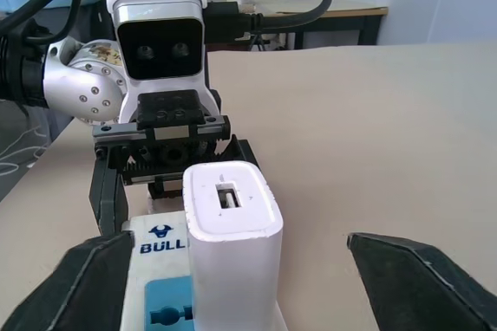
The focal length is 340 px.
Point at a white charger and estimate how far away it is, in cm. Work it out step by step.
Position in the image: (232, 210)
Edge pixels: (190, 264), (279, 256)
Size in the image = √((279 − 190)² + (264 − 256)²) = 89 px
True size ≈ 2.5 cm
Distance from the camera = focal length × true size / size in the image = 340 × 2.5 / 89 = 9.6 cm
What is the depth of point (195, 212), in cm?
9.7
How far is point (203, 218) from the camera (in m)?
0.09
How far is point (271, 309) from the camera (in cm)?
10.4
